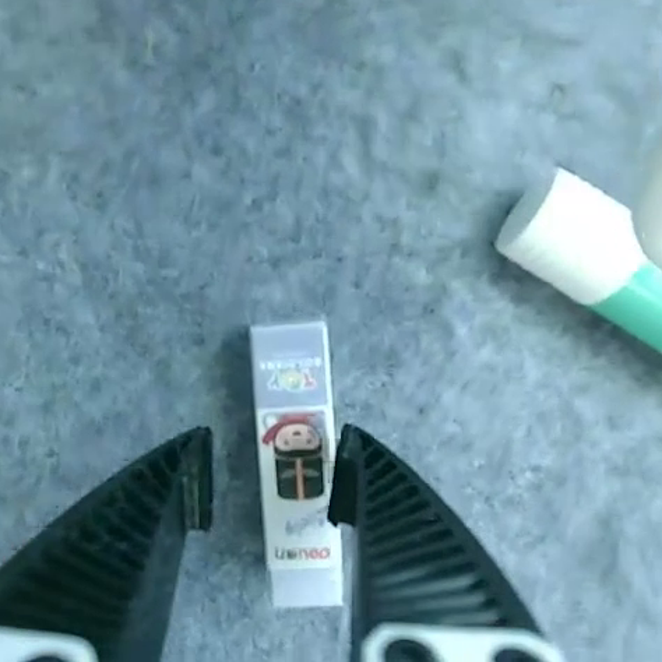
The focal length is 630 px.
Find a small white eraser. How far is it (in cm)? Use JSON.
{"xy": [293, 391], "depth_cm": 13.2}
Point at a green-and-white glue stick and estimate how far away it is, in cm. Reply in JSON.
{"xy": [592, 259], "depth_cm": 12.6}
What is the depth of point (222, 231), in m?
0.15
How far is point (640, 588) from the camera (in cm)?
14.6
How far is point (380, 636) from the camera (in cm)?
7.6
